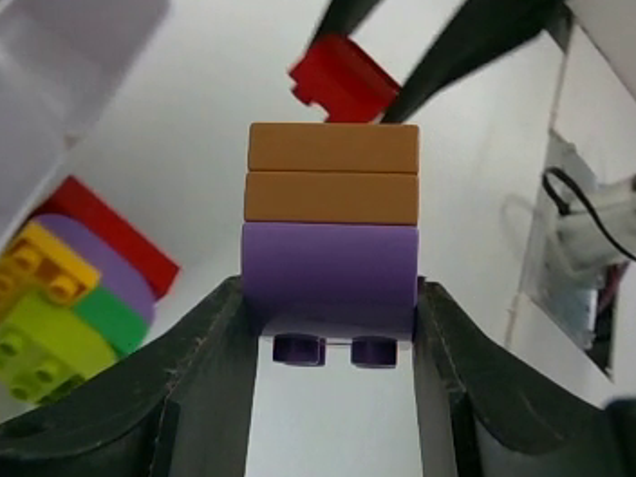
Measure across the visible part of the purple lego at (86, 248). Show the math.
True size ≈ 5.7 cm
Endpoints: (48, 214), (154, 308)
Size in pixels = sqrt((154 - 48)^2 + (308 - 214)^2) = 142 px
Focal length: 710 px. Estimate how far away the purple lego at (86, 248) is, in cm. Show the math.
Distance from the camera = focal length * true size / size in pixels = 710 * 5.7 / 142 = 28.5 cm
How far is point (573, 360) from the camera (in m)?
0.57
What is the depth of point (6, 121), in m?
0.25
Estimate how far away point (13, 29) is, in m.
0.33
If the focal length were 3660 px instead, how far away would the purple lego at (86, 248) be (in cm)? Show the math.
Distance from the camera = focal length * true size / size in pixels = 3660 * 5.7 / 142 = 146.9 cm
